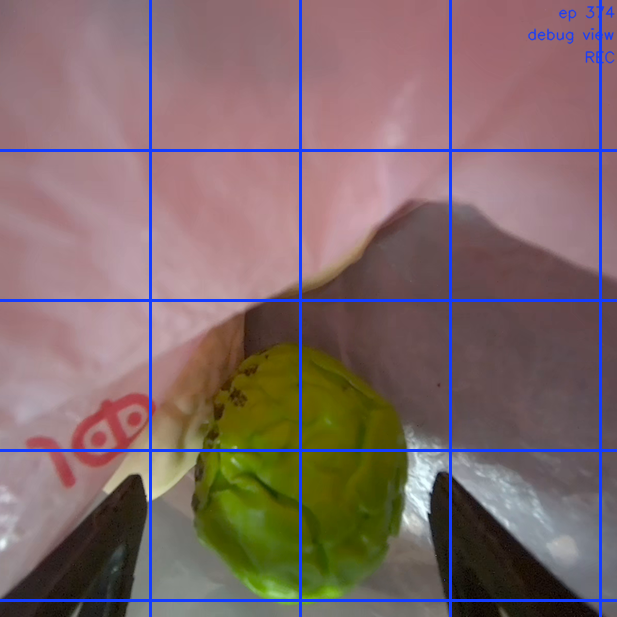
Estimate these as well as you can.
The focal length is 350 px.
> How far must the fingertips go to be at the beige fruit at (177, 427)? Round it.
4cm in a straight line.
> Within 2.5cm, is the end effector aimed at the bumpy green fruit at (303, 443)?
yes
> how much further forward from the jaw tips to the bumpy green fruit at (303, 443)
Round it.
Approx. 1cm.
